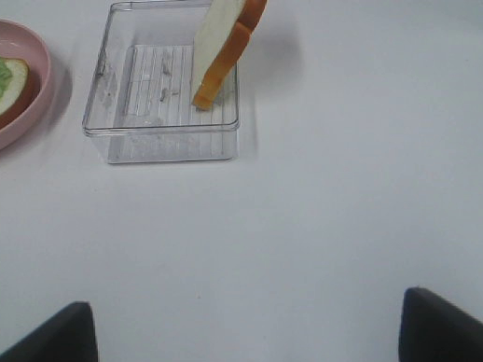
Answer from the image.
Prompt: What left-right and up-down translation of the end effector aligns it with the bread near (x=19, y=93), leaving depth alone in cm? Format: JSON Use signs: + is right and up.
Response: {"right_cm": -20.5, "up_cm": 1.3}

Prompt: Ignoring left-right and up-down, how far ahead of the fingers along the gripper's axis is the bread near (x=19, y=93) in cm? Format: JSON
Response: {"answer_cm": 36.5}

